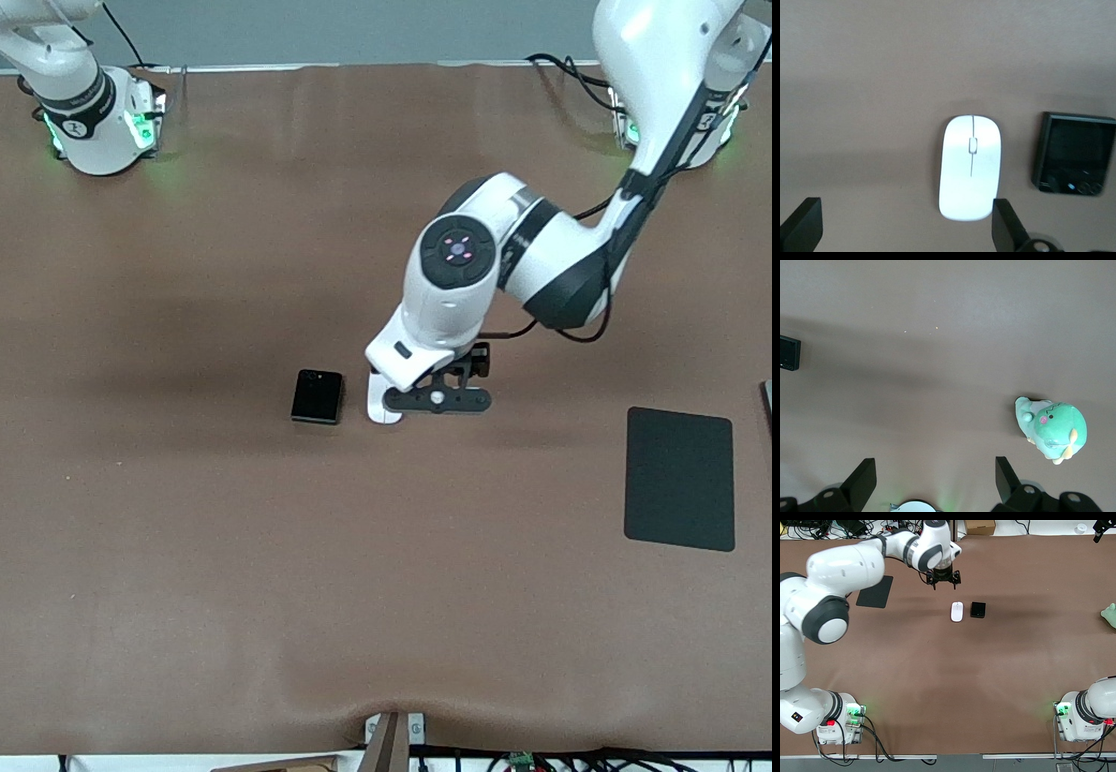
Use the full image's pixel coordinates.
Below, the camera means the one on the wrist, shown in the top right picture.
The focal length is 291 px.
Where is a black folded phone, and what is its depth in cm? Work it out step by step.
Location: (1074, 155)
Endpoints: (1066, 193), (1081, 115)
Size in the image = √((1081 − 1066)² + (193 − 115)²) = 79 px
True size ≈ 8.3 cm
Distance = focal length × true size ÷ size in the image = 291 × 8.3 ÷ 79 = 30.6 cm
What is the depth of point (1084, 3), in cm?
27.5
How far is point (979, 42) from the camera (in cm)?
27.9
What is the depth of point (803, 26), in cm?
27.2
